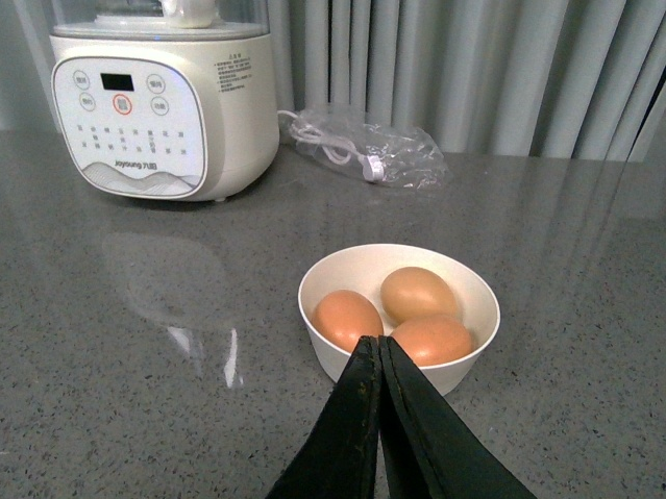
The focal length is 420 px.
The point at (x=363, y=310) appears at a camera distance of 0.244 m.
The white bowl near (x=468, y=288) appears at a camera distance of 0.269 m.
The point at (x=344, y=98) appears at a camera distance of 0.623 m.
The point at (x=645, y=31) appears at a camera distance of 0.527 m.
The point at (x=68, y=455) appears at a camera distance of 0.206 m.
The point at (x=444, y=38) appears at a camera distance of 0.585 m.
